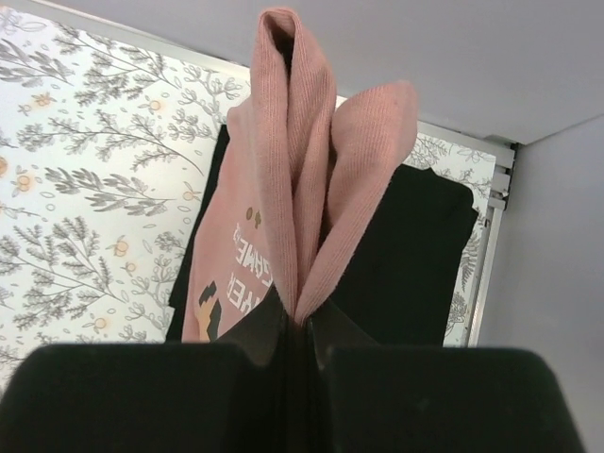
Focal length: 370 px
camera-to-surface at (x=341, y=70) distance:
342 mm
the surface at (x=190, y=178) camera depth:
342 mm
true distance the surface at (x=190, y=178) to the surface at (x=147, y=320):
133 mm
the surface at (x=313, y=185) depth:
109 mm
the surface at (x=313, y=185)–the surface at (x=341, y=70) distance:
271 mm
